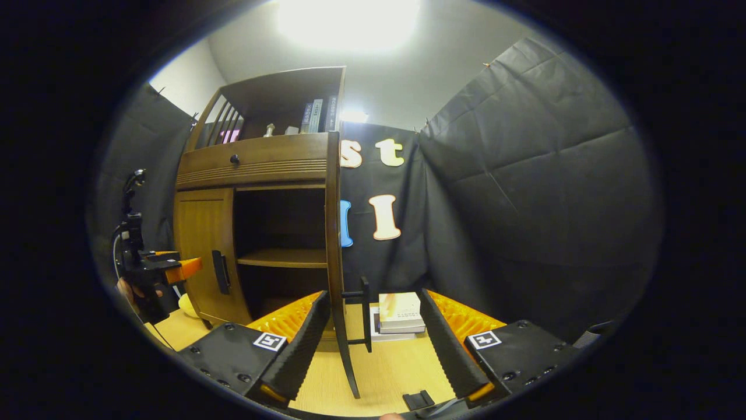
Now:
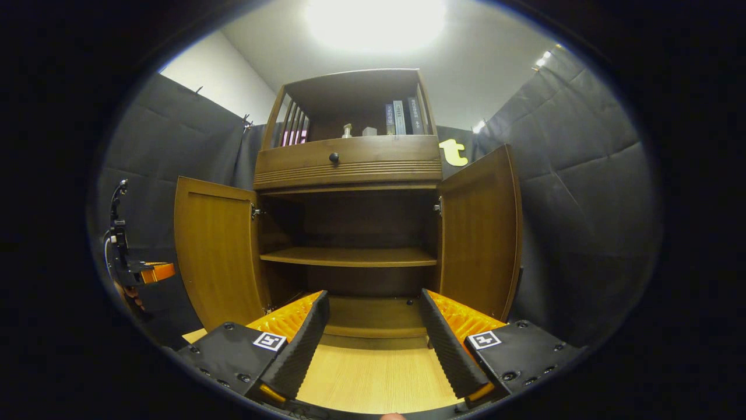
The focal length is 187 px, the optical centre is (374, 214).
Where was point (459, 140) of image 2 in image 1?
[398, 140]
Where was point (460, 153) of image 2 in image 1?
[397, 153]
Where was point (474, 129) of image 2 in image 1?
[416, 128]
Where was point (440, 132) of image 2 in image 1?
[378, 132]
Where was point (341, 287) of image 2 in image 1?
[264, 287]
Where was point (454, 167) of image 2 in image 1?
[388, 167]
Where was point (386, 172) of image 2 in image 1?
[277, 171]
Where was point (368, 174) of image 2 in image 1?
[260, 174]
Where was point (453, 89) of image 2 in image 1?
[401, 89]
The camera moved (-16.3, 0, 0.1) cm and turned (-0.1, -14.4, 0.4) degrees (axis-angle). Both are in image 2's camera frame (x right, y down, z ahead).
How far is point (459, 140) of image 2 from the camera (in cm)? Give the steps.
Match in image 1: (398, 140)
Lens distortion: too large to triangulate
Estimated depth ≈ 130.5 cm
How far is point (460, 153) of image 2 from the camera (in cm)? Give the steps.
Match in image 1: (397, 153)
Lens distortion: too large to triangulate
Estimated depth ≈ 127.2 cm
